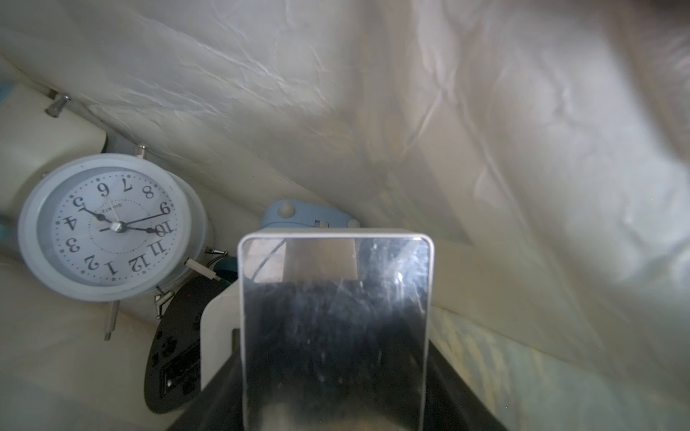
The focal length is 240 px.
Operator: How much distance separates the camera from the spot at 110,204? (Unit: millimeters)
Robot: 149 mm
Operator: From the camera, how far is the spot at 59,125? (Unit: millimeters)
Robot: 165 mm
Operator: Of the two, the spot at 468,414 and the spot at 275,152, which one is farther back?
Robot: the spot at 275,152
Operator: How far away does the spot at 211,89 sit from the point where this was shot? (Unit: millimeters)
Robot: 160 mm
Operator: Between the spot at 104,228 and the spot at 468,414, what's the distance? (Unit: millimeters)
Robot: 201 mm
